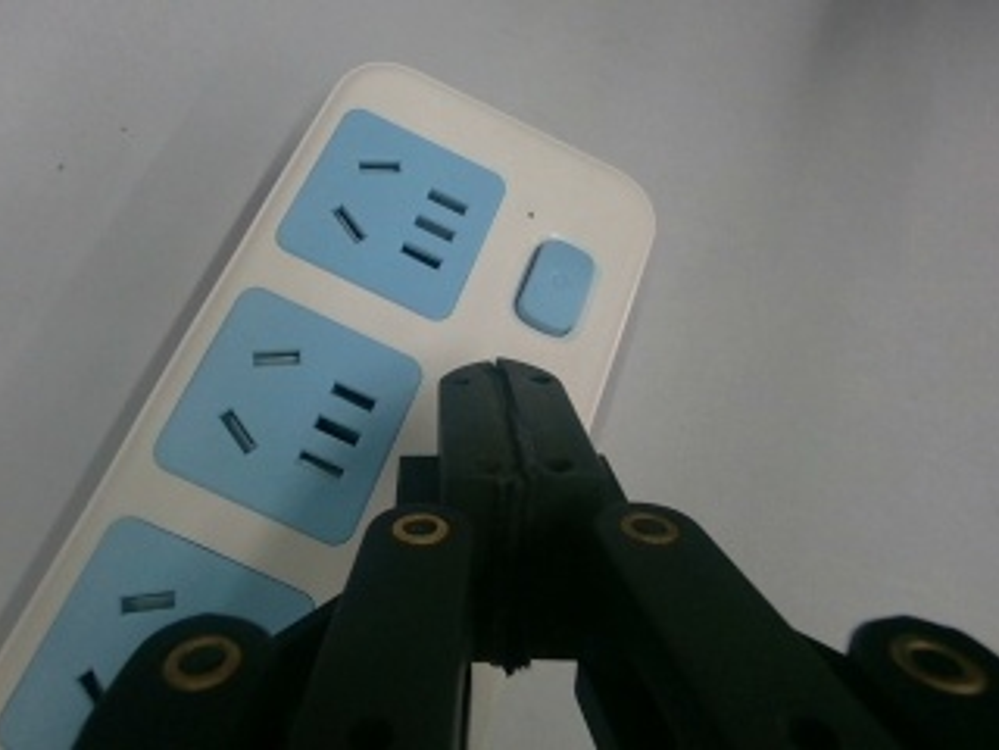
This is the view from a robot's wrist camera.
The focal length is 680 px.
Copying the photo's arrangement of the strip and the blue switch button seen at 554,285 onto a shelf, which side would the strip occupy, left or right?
left

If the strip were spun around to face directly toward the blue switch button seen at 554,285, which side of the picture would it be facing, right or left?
right

